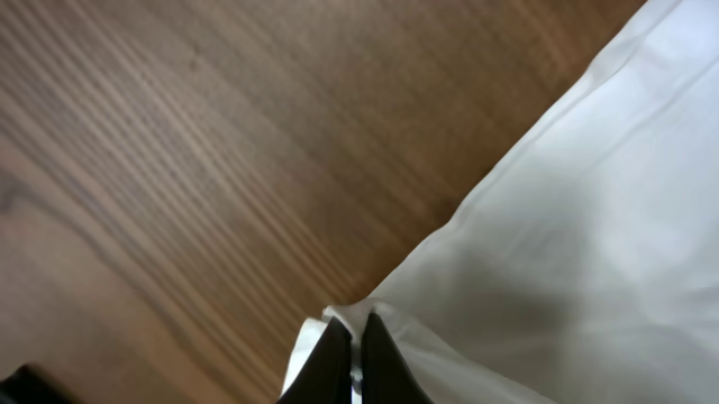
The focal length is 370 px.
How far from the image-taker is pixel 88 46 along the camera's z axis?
16.8 centimetres

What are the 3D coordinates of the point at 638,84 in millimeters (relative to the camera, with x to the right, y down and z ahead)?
(108, -46, 140)

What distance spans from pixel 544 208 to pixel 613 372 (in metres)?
0.08

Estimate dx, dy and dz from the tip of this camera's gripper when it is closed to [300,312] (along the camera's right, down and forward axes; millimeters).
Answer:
(-32, 26, 103)

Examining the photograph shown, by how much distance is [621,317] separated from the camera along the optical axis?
14.8cm

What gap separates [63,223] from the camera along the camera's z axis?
20.3cm

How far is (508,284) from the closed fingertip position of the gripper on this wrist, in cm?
8.3

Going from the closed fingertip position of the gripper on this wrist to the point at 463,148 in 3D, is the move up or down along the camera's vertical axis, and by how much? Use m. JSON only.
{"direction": "up", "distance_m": 0.057}

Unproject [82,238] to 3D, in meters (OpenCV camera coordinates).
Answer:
(-0.157, 0.020, 0.205)

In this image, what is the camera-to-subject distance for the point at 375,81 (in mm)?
154

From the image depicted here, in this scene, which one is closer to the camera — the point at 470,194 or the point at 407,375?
the point at 407,375

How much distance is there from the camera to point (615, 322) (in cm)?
14.9

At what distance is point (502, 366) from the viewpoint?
0.530 feet

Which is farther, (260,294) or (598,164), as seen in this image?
(260,294)

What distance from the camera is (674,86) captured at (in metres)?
0.14

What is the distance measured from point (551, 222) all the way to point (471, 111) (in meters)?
0.06

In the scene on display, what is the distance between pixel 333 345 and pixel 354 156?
10.4cm

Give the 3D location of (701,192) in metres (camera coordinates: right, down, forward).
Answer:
(0.141, -0.004, 0.149)

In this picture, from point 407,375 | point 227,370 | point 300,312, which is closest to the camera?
point 407,375

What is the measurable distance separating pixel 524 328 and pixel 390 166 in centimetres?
9.1

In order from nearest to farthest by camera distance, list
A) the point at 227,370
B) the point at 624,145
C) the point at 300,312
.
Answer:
1. the point at 624,145
2. the point at 300,312
3. the point at 227,370

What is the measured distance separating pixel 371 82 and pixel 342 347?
11.4cm

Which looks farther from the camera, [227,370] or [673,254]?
[227,370]

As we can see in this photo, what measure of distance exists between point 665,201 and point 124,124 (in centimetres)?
24.9

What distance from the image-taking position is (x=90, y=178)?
19.1 centimetres

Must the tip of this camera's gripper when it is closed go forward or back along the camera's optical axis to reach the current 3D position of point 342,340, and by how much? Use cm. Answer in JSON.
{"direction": "back", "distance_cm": 1.8}

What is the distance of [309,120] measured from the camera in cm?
16.3
